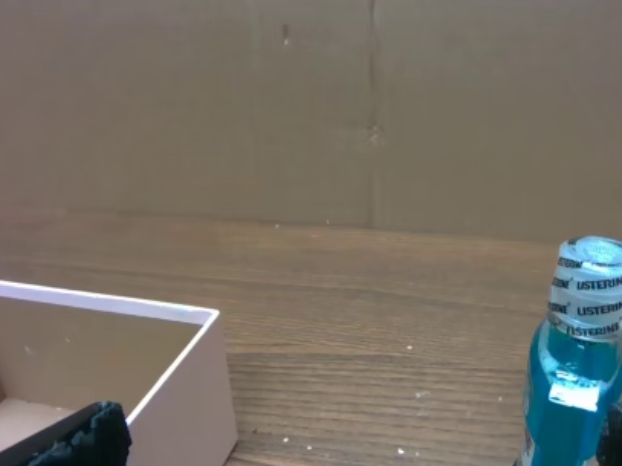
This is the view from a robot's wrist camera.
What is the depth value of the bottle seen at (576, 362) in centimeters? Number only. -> 19.6
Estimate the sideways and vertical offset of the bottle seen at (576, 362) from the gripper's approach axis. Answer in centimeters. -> right: 8.7, down: 5.2
